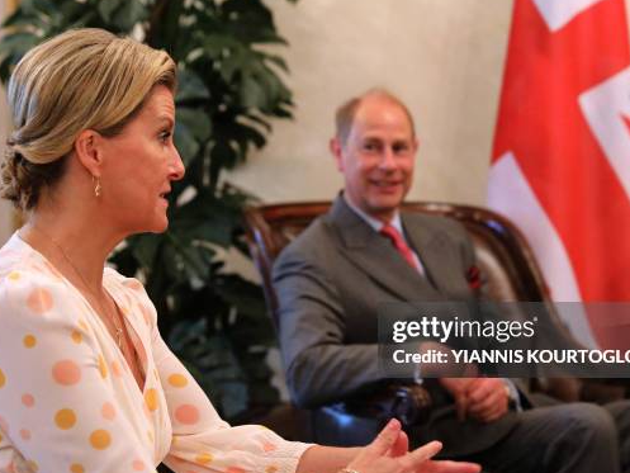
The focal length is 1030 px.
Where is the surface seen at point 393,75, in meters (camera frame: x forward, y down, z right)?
(4.07, -0.63, 0.31)

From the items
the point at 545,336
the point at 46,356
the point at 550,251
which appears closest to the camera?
the point at 46,356

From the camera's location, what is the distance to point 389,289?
295 cm

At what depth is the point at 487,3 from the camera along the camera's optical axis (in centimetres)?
399

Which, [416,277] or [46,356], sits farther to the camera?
[416,277]

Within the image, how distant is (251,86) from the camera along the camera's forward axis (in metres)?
3.55

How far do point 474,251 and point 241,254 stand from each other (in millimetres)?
1050

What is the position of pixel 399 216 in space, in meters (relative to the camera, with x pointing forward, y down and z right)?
(3.23, -0.06, 0.27)

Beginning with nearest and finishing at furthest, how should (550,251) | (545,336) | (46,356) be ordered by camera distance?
(46,356)
(545,336)
(550,251)

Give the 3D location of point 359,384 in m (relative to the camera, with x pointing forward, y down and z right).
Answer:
(2.62, 0.38, 0.11)

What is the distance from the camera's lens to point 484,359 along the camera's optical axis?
2455 mm

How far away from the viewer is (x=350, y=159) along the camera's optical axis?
10.4ft

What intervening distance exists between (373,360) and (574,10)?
1617mm

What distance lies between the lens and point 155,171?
1629mm

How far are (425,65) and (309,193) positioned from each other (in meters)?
0.68

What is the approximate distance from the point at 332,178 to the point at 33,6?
130 centimetres

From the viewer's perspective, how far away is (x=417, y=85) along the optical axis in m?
4.06

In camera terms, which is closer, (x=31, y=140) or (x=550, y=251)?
(x=31, y=140)

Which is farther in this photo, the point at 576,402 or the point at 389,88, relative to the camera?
the point at 389,88

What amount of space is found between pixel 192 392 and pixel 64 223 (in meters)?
0.41

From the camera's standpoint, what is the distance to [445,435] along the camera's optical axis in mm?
2656

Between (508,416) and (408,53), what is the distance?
182cm

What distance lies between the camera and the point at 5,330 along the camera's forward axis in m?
1.41
